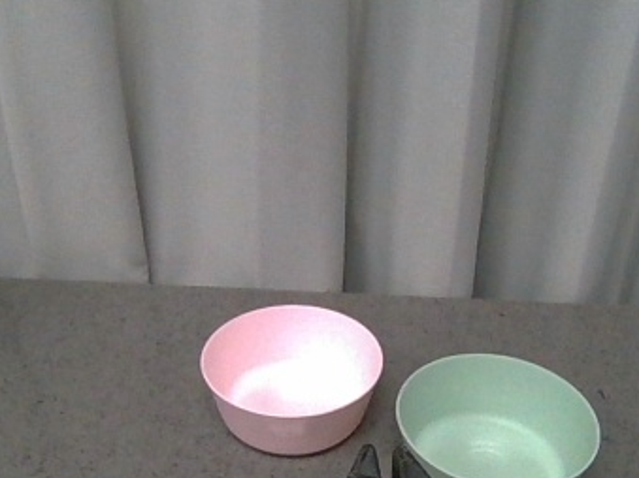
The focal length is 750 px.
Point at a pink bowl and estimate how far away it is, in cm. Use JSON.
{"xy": [291, 373], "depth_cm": 54.3}
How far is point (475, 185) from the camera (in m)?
0.59
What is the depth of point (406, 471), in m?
0.09
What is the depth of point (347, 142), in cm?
60.5
